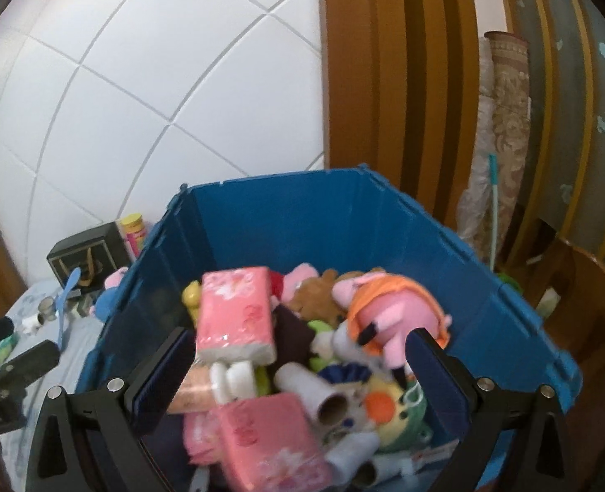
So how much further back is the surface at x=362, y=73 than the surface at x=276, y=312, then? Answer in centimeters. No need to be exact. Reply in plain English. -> About 17 cm further away.
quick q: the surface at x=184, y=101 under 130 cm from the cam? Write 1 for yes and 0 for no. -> 1
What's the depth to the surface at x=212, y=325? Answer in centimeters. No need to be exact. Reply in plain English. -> That's 26 cm.
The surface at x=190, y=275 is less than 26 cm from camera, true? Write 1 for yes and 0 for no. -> 0
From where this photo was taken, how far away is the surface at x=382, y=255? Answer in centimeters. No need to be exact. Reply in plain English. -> The camera is 46 cm from the surface at x=382, y=255.
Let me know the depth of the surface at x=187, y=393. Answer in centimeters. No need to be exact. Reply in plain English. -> Looks like 21 cm.
